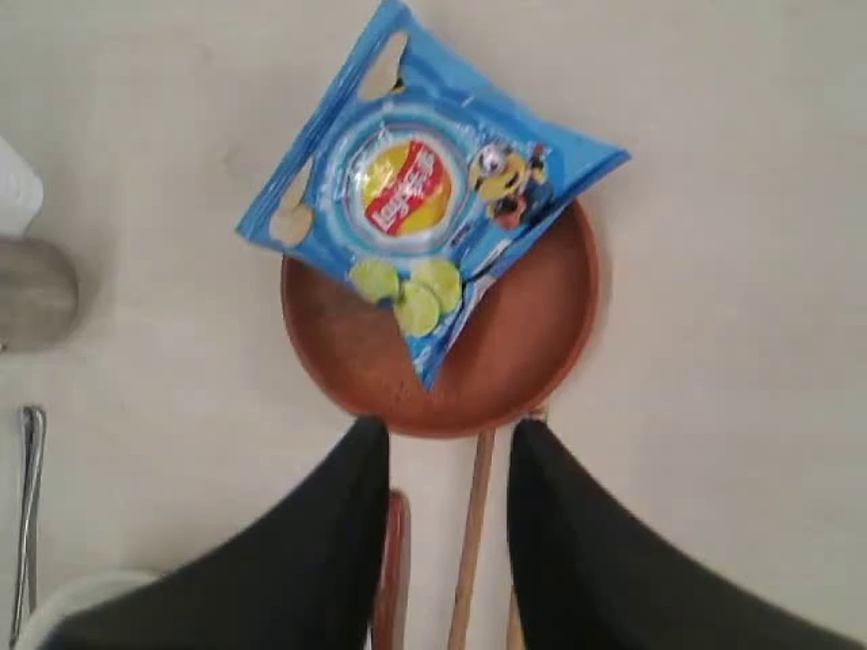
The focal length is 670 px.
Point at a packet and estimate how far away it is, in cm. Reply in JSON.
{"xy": [420, 182], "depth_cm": 27.6}
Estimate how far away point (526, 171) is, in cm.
27.2
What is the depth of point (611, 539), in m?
0.08
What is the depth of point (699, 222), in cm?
30.2
